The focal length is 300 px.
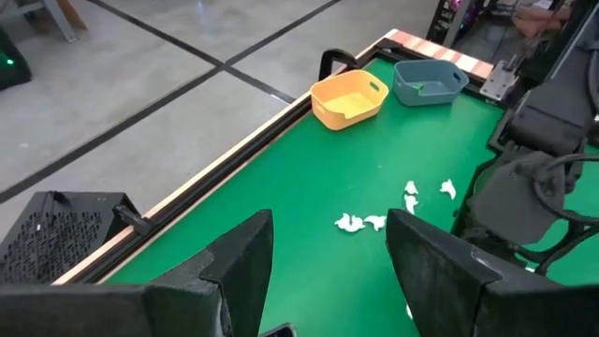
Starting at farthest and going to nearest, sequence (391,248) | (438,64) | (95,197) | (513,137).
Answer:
(95,197), (438,64), (513,137), (391,248)

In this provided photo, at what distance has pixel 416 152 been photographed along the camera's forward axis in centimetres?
62.7

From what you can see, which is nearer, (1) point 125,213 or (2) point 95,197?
(1) point 125,213

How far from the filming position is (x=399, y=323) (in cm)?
41.3

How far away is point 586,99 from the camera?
297 millimetres

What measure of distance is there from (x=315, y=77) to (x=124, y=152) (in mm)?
1442

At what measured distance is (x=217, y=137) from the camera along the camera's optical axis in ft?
6.249

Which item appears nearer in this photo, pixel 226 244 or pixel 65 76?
pixel 226 244

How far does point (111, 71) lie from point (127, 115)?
1.856 ft

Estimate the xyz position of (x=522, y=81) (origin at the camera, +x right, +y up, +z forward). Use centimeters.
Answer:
(51.7, 21.1, 70.5)

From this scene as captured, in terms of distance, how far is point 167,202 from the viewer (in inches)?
19.61

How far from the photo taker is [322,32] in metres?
2.843

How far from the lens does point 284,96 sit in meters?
2.197

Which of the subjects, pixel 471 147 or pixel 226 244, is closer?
pixel 226 244

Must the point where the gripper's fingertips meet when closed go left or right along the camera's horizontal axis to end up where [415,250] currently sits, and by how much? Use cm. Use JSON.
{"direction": "right", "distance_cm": 2.1}

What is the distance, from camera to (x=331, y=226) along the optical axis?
50.5 cm

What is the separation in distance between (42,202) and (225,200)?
0.658m

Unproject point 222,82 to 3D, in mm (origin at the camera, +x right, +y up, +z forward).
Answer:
(-599, 666, 2266)

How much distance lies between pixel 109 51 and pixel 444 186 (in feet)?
9.259

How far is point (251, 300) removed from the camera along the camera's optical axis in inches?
3.03

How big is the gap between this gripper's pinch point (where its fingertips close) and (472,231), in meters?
0.284

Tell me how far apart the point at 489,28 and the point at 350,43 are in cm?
132.9

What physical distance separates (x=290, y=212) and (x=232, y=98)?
1807 millimetres

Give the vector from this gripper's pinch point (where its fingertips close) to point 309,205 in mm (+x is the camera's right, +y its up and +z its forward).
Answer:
(2, -39, 419)

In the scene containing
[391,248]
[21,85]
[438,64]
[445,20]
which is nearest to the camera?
[391,248]

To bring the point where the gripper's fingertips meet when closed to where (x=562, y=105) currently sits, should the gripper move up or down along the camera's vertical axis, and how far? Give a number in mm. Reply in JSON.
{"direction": "up", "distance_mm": 86}

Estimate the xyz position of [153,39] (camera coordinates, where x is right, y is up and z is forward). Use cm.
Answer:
(-128.5, 114.4, 260.7)
